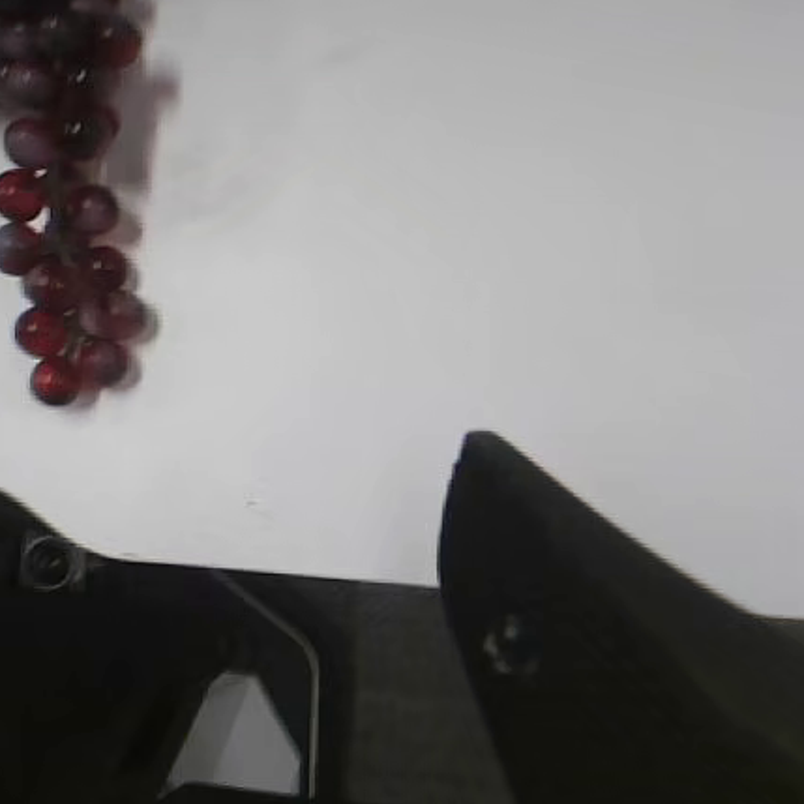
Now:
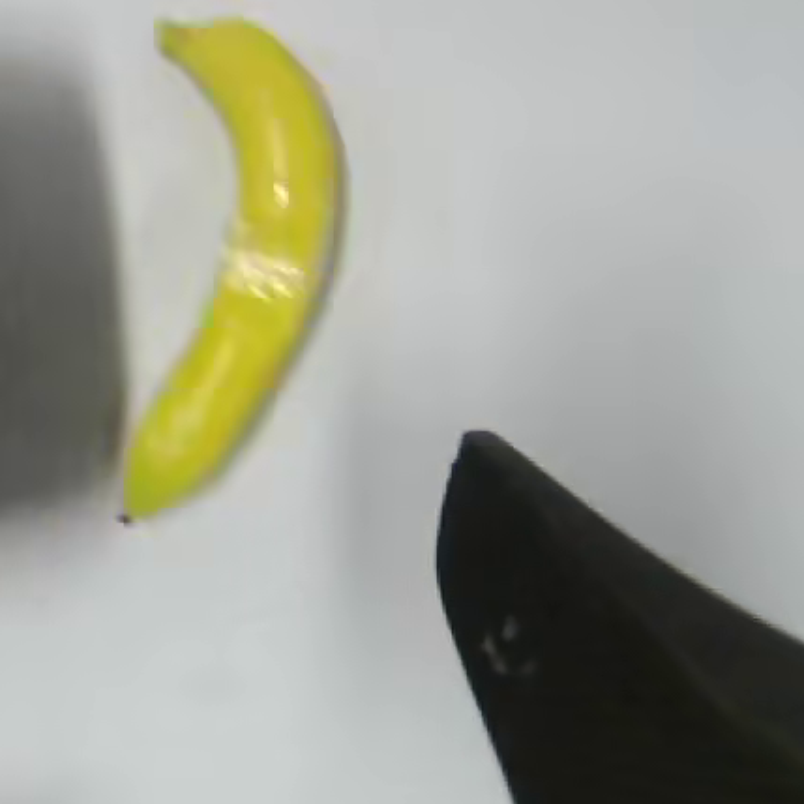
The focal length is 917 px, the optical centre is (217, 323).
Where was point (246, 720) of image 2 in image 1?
[374, 40]
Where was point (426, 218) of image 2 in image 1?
out of view
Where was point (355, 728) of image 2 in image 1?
[486, 42]
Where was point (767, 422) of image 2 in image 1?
out of view
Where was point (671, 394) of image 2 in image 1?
out of view
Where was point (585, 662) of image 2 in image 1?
on the gripper
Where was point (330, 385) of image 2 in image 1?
out of view
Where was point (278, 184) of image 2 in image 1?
out of view
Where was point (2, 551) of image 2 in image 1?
out of view
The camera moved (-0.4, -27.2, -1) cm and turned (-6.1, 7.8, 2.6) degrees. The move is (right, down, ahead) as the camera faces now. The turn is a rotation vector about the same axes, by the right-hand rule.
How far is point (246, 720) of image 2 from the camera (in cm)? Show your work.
Match in image 1: (374, 40)
Lens distortion: small
With the camera's turn undone = (374, 40) rotated by (6.1, -7.8, -2.6) degrees = (236, -71)
Shift in y = -71 − 720 = -791 px
Pixels from centre = -71 − 323 = -394 px
Depth = (focal length × move down − pixels from centre × move ahead) ÷ shift = (917 × (-27.2) − (-394) × (-1)) ÷ (-791) = (-24942.4 − 394) ÷ (-791) = -25336.4 ÷ (-791) = 32.0 cm
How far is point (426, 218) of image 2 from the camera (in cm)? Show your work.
Match in image 1: out of view, so can't triangulate
Depth by eye ≈ 31.6 cm
